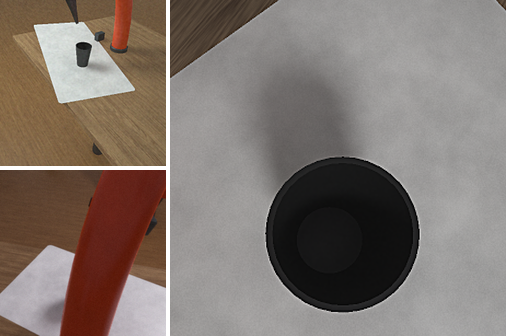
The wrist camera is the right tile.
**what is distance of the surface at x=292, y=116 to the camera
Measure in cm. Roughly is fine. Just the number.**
30

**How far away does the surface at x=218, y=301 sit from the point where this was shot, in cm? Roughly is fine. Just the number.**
27

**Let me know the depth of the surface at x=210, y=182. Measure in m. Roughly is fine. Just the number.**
0.29

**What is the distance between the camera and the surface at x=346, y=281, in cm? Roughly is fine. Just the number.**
24

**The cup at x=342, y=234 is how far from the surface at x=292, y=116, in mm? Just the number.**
88

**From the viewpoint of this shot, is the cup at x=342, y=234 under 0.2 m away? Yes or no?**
No

